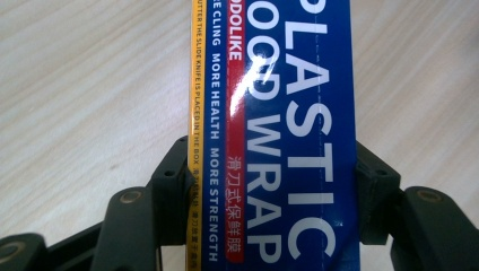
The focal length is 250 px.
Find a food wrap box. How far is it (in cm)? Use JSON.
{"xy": [273, 217], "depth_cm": 7.7}
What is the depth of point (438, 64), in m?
0.157
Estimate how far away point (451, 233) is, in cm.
5.5
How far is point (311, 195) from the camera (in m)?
0.079
